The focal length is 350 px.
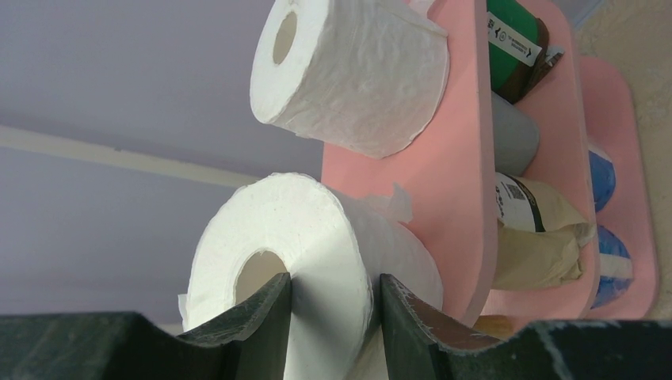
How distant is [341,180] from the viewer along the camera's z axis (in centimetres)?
32.2

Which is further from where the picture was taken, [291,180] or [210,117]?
[210,117]

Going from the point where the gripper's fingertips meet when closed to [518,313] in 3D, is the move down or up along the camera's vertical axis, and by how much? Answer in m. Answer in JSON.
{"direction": "down", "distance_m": 0.079}

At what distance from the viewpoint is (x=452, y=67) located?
9.28 inches

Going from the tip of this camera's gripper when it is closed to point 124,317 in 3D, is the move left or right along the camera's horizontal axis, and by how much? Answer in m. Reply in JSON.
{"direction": "left", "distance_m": 0.019}

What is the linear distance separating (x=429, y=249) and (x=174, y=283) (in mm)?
715

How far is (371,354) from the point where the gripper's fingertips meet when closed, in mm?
33

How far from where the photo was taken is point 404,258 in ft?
0.55

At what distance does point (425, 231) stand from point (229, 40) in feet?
1.11

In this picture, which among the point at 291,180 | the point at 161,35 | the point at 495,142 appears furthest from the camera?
the point at 161,35

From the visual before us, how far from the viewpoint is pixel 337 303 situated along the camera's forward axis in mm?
127

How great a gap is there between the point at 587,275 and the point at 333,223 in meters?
0.27

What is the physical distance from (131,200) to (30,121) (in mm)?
173

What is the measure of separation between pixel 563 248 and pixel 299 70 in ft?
0.81

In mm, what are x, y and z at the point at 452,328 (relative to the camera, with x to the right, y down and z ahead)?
(27, 32, 82)

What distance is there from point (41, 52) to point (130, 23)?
100 mm

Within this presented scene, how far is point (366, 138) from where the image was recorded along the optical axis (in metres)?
0.24

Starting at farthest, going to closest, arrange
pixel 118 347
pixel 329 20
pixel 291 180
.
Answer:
pixel 329 20 > pixel 291 180 > pixel 118 347

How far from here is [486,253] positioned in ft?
0.64

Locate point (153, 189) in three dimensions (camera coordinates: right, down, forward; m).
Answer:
(-0.301, -0.008, 0.545)

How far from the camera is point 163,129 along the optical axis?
47.2 centimetres

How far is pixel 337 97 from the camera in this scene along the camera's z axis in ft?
0.68

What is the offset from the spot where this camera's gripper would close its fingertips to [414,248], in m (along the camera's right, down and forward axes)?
(0.041, -0.007, 0.038)

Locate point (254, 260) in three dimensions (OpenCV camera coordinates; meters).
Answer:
(-0.041, 0.031, 0.161)

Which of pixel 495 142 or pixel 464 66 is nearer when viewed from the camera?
pixel 464 66

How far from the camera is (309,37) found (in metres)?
0.19

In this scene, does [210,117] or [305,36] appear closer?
[305,36]
